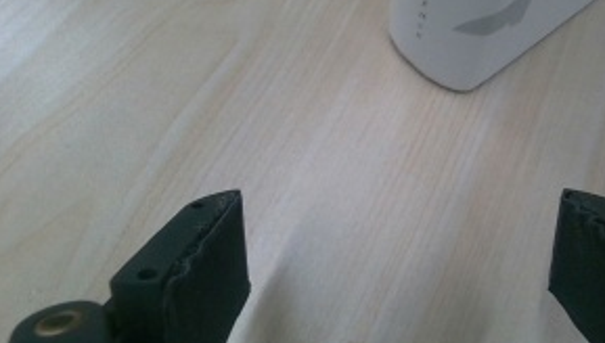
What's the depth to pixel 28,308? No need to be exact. 13 centimetres
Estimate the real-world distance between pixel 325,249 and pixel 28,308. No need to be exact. 8 centimetres
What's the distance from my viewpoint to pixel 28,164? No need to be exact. 15 centimetres
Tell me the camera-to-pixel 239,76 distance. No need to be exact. 16 centimetres
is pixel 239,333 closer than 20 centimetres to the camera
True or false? true
